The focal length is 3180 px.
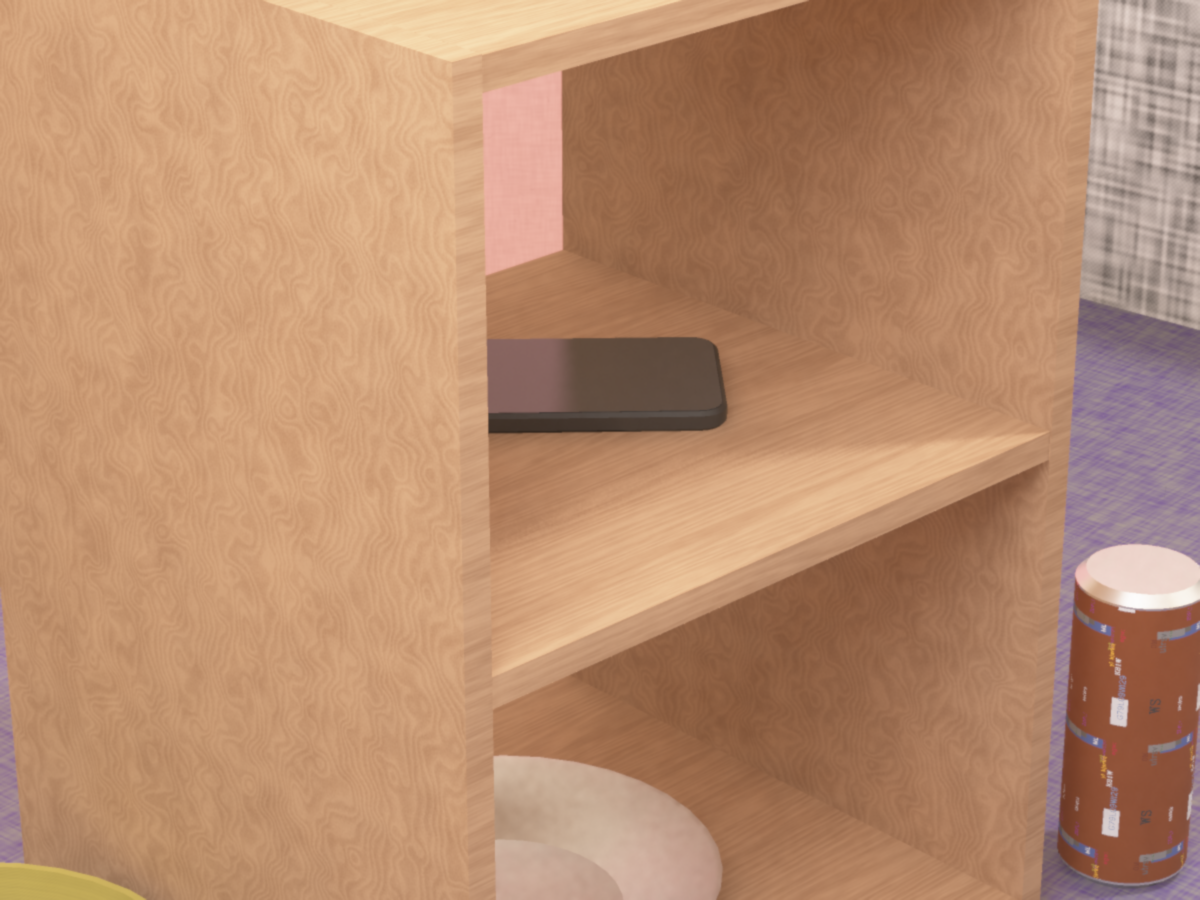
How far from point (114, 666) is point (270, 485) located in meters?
0.144

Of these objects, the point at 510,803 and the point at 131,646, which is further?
the point at 510,803

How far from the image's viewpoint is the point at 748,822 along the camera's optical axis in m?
1.320

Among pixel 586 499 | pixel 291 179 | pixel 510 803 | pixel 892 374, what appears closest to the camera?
pixel 291 179

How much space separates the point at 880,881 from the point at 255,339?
0.397 metres

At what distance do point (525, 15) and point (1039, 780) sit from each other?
435 mm

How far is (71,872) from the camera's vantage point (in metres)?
1.188

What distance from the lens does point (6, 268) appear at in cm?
112.9

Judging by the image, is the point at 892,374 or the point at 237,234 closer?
the point at 237,234

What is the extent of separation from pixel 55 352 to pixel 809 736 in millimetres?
382

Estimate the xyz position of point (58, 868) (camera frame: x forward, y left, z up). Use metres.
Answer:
(1.191, 0.203, -0.157)

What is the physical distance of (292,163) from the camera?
98.5 cm

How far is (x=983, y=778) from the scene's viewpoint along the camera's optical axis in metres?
1.260

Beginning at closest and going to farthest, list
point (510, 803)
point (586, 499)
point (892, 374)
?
point (586, 499) < point (892, 374) < point (510, 803)

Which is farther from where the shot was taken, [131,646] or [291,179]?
[131,646]

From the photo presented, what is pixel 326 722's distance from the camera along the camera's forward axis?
41.77 inches

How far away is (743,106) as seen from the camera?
1.251 meters

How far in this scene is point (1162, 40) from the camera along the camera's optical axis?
1.802 meters

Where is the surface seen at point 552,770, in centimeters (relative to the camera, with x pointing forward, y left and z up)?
(132.1, 2.0, -13.3)

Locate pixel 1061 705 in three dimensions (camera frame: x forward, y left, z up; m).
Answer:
(1.436, -0.209, -0.115)

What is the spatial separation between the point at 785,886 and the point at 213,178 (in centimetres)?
41.7

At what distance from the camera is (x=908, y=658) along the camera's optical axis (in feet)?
4.174

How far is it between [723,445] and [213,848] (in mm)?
236
